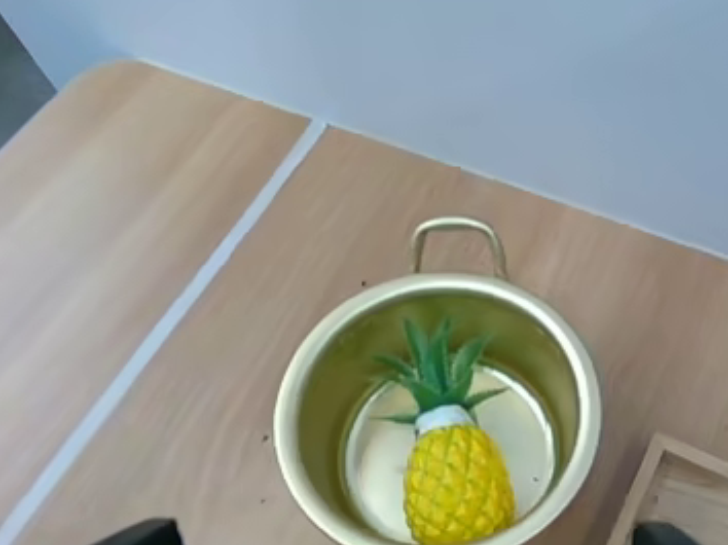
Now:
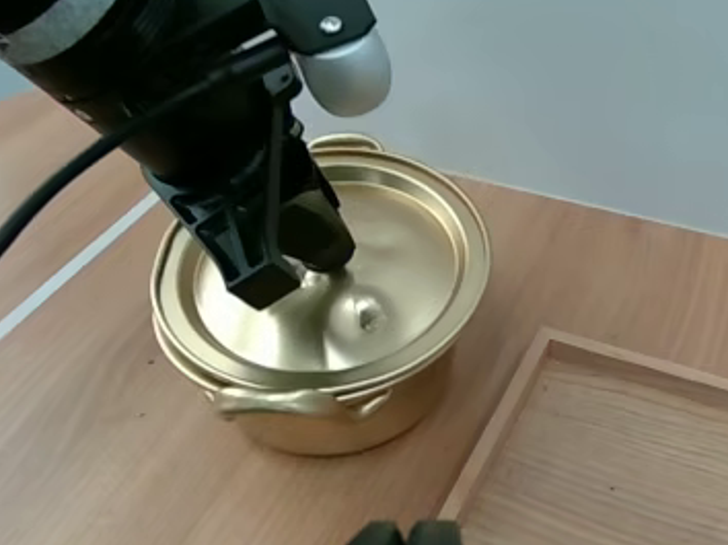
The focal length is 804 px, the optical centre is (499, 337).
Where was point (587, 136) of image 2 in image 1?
[710, 193]
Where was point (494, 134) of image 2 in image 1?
[607, 174]
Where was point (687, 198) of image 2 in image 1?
out of view
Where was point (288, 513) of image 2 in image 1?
out of view
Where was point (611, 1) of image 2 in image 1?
out of view
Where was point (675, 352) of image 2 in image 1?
out of view
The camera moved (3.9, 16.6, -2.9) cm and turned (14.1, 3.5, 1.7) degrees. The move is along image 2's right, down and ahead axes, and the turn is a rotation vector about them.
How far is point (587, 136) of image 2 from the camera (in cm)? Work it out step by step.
Match in image 1: (710, 193)
Lens distortion: small
With the camera's turn undone = (710, 193) rotated by (-14.1, -3.5, -1.7) degrees = (654, 388)
Parallax in y = 388 - 136 = 252 px
Pixels from centre = 388 - 337 = 51 px
Depth = (focal length * move down - pixels from centre * move ahead) / parallax = (804 * 16.6 - 51 * (-2.9)) / 252 = (13346.4 - (-147.9)) / 252 = 13494.3 / 252 = 53.5 cm
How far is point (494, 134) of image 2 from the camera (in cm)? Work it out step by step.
Match in image 1: (607, 174)
Lens distortion: small
With the camera's turn undone = (607, 174) rotated by (-14.1, -3.5, -1.7) degrees = (554, 372)
Parallax in y = 372 - 134 = 238 px
Pixels from centre = 372 - 337 = 35 px
Depth = (focal length * move down - pixels from centre * move ahead) / parallax = (804 * 16.6 - 35 * (-2.9)) / 238 = (13346.4 - (-101.5)) / 238 = 13447.9 / 238 = 56.5 cm
